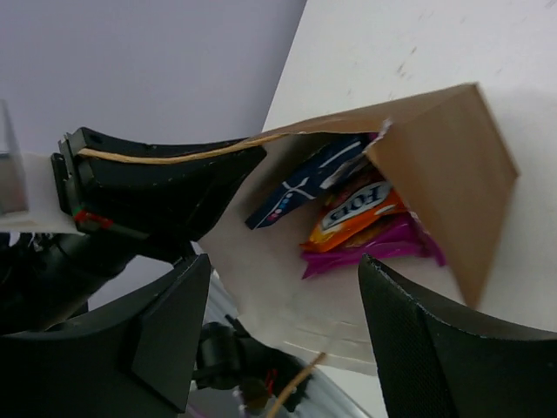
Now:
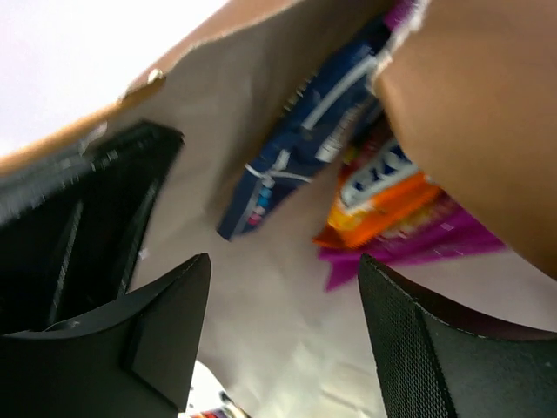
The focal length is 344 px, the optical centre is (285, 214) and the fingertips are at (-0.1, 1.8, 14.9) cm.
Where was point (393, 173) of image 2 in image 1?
[357, 209]
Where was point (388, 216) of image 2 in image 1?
[350, 233]
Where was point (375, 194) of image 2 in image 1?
[343, 221]
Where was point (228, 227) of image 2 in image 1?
[256, 220]
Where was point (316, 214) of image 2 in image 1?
[302, 233]
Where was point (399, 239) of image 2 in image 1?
[353, 247]
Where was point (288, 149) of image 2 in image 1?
[309, 175]
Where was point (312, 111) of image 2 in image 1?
[326, 159]
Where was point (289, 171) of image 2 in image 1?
[304, 190]
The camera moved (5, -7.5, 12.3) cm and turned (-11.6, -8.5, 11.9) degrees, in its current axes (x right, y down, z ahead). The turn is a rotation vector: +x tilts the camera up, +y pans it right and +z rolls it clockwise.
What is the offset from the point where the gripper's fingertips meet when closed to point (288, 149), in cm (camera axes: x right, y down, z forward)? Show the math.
Same point in image 1: (309, 175)
Lens distortion: small
Corrected for the turn = (309, 175) rotated by (11.6, 8.5, -11.9) degrees = (347, 91)
Parallax in x = 347 - 288 = 59 px
Pixels from centre = 347 - 285 = 62 px
Depth = (focal length * move right - pixels from centre * move ahead) / parallax = (344 * 5 - 62 * 12.3) / 59 = (1720 - 762.6) / 59 = 957.4 / 59 = 16.2 cm
Right of the camera = (x - centre x) * depth / focal length = (288 - 285) * 16.2 / 344 = 0.1 cm
Down from the camera = (y - centre y) * depth / focal length = (149 - 214) * 16.2 / 344 = -3.1 cm
Offset = (right, down, depth) - fingertips = (0.1, -3.1, 16.2) - (-0.1, 1.8, 14.9) = (0.2, -4.9, 1.3) cm
Between the fingers? no
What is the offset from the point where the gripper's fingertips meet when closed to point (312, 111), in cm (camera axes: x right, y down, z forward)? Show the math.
Same point in image 1: (326, 159)
Lens distortion: small
Corrected for the turn = (326, 159) rotated by (11.6, 8.5, -11.9) degrees = (362, 68)
Parallax in x = 362 - 312 = 50 px
Pixels from centre = 362 - 285 = 77 px
Depth = (focal length * move right - pixels from centre * move ahead) / parallax = (344 * 5 - 77 * 12.3) / 50 = (1720 - 947.1) / 50 = 772.9 / 50 = 15.5 cm
Right of the camera = (x - centre x) * depth / focal length = (312 - 285) * 15.5 / 344 = 1.2 cm
Down from the camera = (y - centre y) * depth / focal length = (111 - 214) * 15.5 / 344 = -4.6 cm
Offset = (right, down, depth) - fingertips = (1.2, -4.6, 15.5) - (-0.1, 1.8, 14.9) = (1.3, -6.4, 0.6) cm
Between the fingers? no
